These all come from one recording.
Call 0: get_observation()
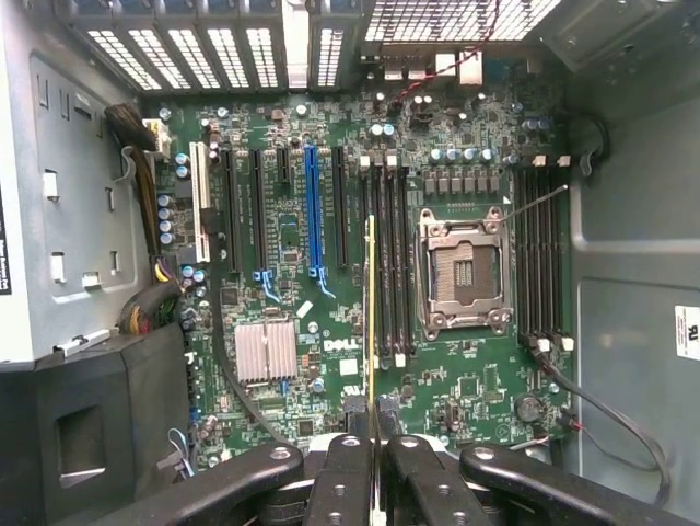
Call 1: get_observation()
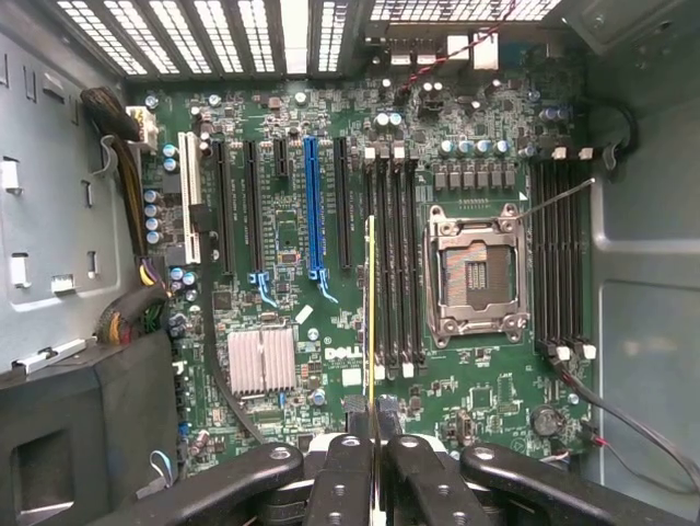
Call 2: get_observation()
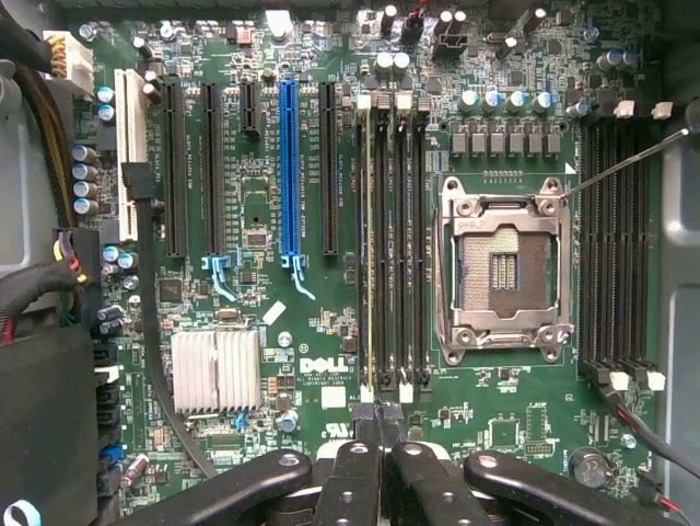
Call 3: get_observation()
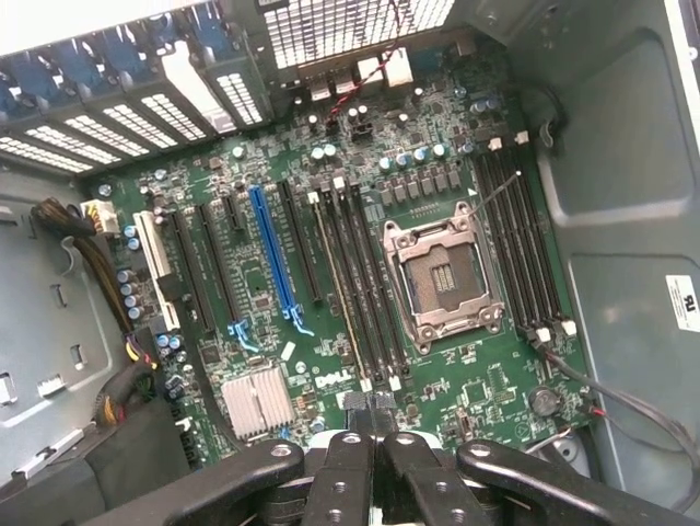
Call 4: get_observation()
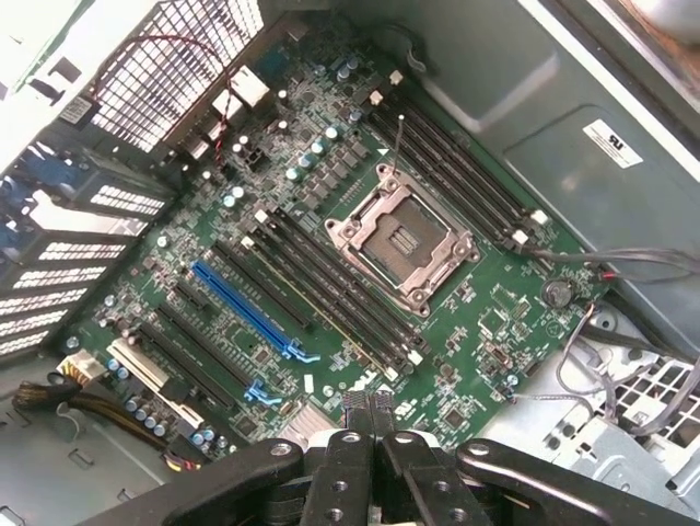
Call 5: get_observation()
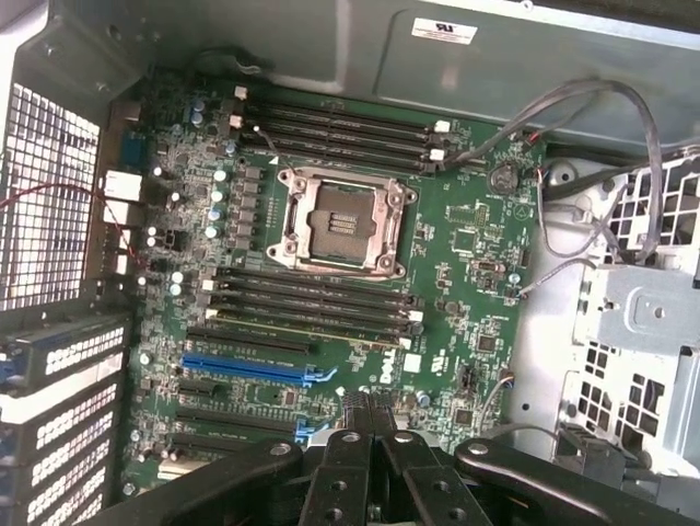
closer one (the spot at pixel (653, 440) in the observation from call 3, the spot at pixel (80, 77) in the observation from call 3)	the spot at pixel (80, 77) in the observation from call 3
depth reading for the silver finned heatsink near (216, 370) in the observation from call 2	23 cm
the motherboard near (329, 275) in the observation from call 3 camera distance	32 cm
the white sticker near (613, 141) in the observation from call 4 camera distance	22 cm
